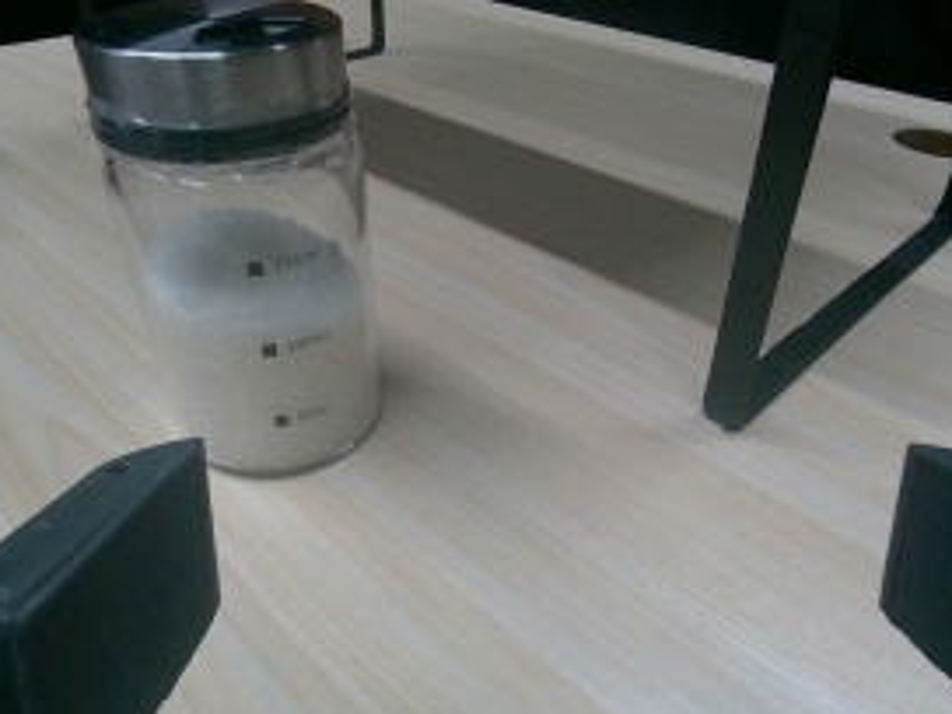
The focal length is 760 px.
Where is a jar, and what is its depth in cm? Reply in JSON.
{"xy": [236, 246], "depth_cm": 18.6}
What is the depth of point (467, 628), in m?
0.186
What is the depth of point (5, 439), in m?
0.239
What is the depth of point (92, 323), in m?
0.291
